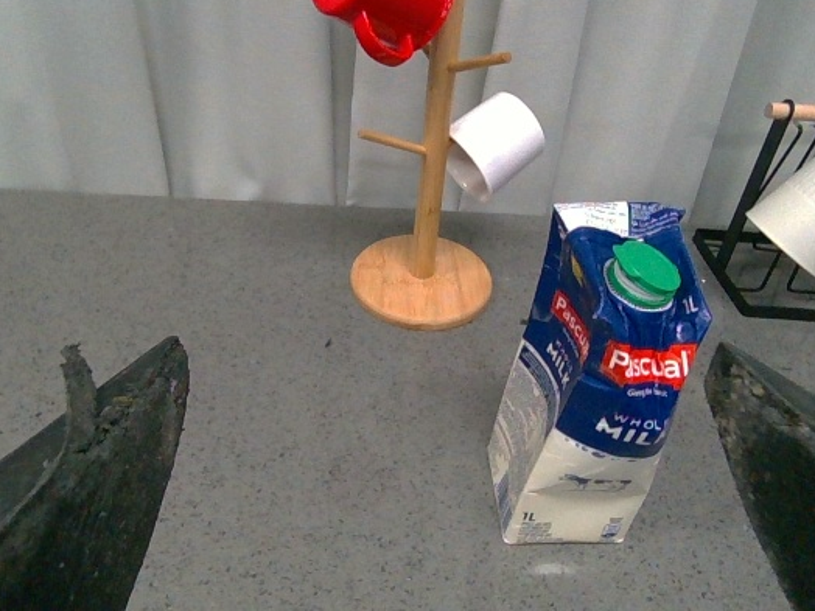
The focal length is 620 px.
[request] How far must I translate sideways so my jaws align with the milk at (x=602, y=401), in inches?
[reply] It comes to 3.6 inches right.
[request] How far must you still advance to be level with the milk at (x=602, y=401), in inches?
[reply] Around 5.2 inches to go.
